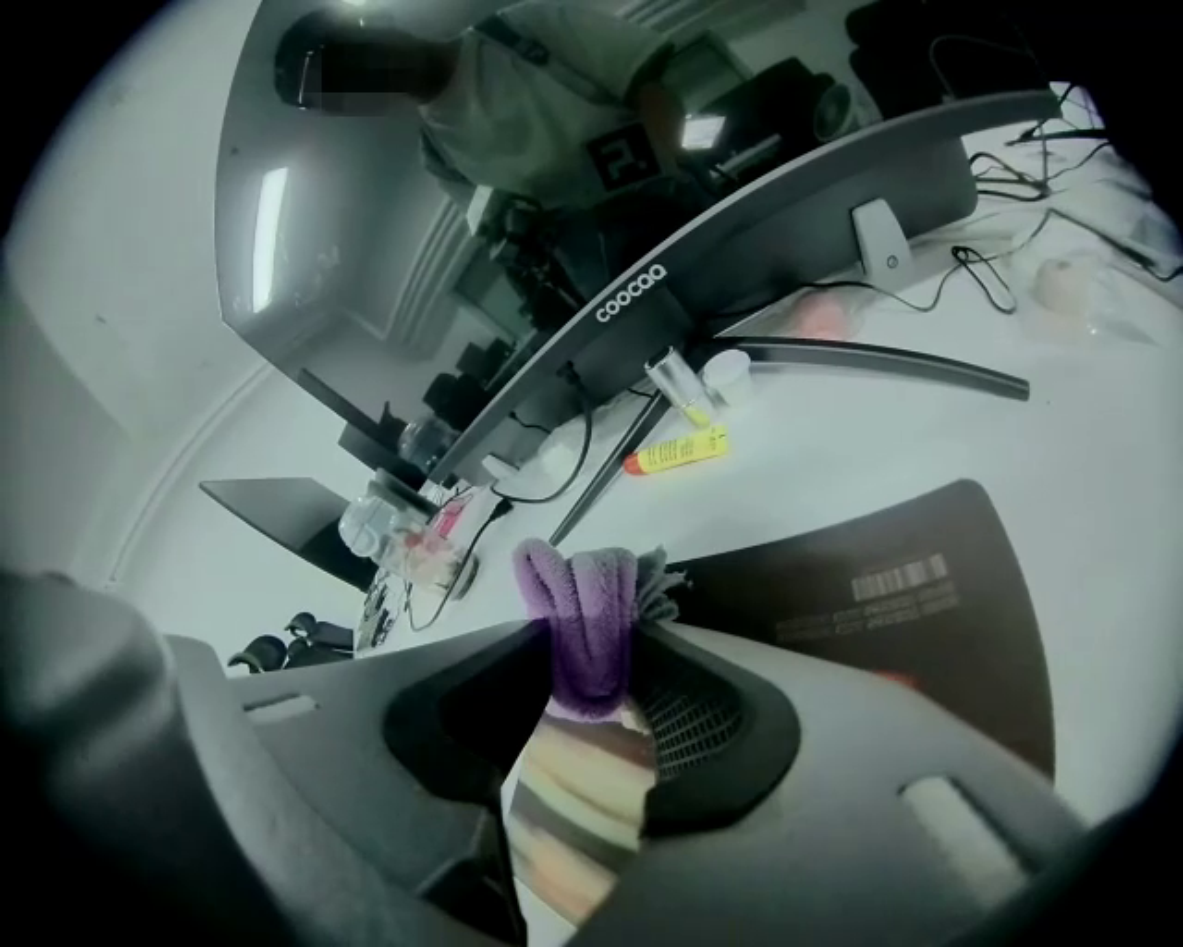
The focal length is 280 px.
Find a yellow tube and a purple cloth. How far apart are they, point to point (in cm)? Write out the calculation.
Yellow tube: at (677, 452), depth ≈ 19.0 cm
Purple cloth: at (583, 609), depth ≈ 10.1 cm
Offset across the image ≈ 9.3 cm
Depth offset = 19.0 - 10.1 = 8.9 cm
Distance = √(offset across the image² + depth offset²) = √(9.3² + 8.9²) = 12.9 cm
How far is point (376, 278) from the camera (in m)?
0.13
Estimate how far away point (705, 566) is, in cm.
13.4
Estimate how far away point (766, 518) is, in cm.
12.6
